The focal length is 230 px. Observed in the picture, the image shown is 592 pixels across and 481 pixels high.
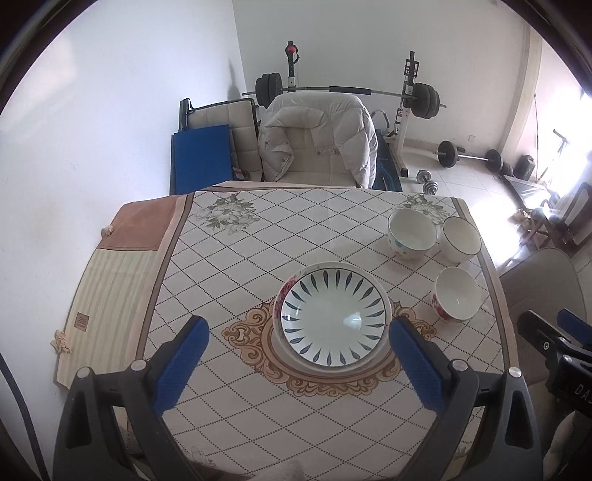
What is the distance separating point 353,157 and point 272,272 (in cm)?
76.5

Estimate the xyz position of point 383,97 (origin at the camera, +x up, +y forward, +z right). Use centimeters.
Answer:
(140.9, 160.2, 78.7)

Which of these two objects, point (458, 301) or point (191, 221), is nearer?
point (458, 301)

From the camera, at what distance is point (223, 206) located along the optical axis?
0.591m

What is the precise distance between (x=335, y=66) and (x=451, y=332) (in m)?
2.087

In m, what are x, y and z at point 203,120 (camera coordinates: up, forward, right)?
(0.683, 0.954, -0.485)

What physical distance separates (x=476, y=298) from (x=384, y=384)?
246 millimetres

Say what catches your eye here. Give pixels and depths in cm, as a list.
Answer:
- pale padded jacket (292, 122): 90.7 cm

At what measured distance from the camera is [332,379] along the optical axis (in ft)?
1.097

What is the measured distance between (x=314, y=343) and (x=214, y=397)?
0.207m

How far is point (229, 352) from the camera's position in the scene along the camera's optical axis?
37.1cm

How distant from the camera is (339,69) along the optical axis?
1.476 meters

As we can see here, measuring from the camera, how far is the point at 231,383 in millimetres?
337

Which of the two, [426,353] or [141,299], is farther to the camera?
[141,299]

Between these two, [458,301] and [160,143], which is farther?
[160,143]

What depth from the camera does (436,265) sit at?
0.443 metres

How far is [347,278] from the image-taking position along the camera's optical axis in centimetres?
40.6

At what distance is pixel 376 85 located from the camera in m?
1.547
